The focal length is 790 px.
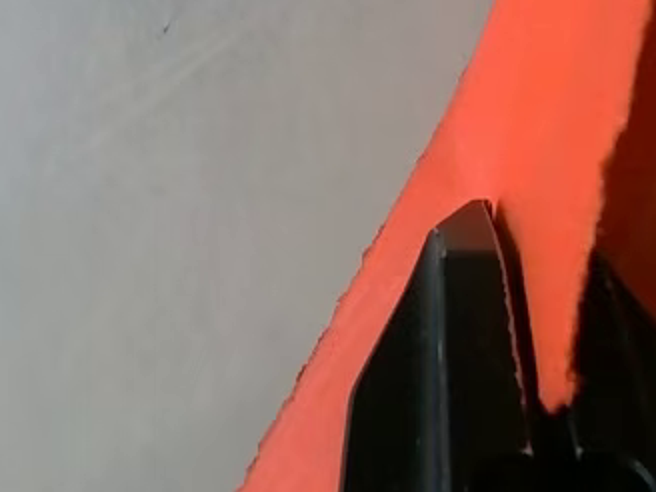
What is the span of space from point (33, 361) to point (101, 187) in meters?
0.033

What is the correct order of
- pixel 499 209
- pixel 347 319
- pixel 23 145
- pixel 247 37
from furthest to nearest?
pixel 23 145, pixel 247 37, pixel 347 319, pixel 499 209

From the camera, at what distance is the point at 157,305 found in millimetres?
139

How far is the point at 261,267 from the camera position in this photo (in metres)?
0.129

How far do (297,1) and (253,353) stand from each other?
0.195 ft

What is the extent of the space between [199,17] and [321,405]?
0.246 ft

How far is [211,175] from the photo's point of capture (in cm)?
13.8

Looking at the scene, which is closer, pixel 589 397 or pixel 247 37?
pixel 589 397

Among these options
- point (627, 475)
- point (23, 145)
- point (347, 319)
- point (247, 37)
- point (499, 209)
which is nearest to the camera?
point (627, 475)

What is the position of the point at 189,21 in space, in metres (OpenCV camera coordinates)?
(-0.025, -0.042, 0.147)

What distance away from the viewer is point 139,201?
14.5 cm

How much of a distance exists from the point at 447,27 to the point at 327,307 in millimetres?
46

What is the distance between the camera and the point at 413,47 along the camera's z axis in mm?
121

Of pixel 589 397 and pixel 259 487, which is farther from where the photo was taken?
pixel 259 487

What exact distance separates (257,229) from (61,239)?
0.146ft

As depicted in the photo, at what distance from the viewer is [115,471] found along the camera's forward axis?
13.7 centimetres

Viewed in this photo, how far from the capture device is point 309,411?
11.7cm

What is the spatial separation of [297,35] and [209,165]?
0.088 ft

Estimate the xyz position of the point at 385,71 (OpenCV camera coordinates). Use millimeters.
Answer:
(9, -28, 123)

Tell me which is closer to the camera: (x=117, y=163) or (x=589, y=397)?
(x=589, y=397)

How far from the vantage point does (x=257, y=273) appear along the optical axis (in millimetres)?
129

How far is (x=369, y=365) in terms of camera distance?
7.1 cm

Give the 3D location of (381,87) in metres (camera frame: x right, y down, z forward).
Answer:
(0.008, -0.025, 0.123)
